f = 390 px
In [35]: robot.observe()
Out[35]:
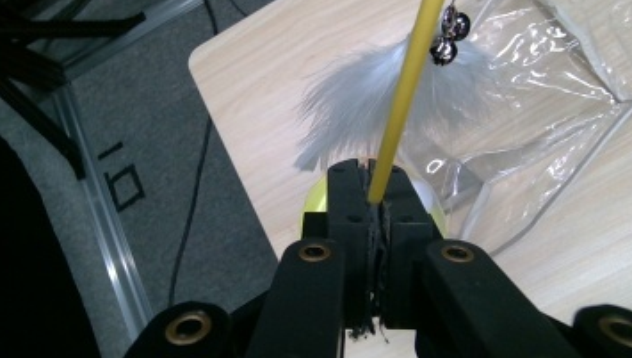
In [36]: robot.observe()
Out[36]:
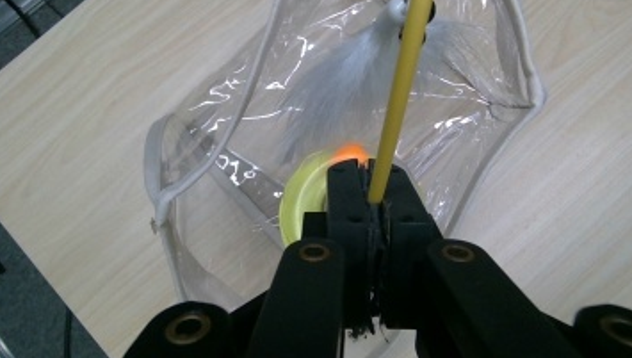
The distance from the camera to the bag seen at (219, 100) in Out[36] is 37.7 centimeters.
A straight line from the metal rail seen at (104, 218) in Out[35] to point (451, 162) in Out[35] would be 117.9 centimeters long.
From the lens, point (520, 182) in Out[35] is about 43.4 centimeters away.
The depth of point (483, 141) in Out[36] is 36.5 centimeters.
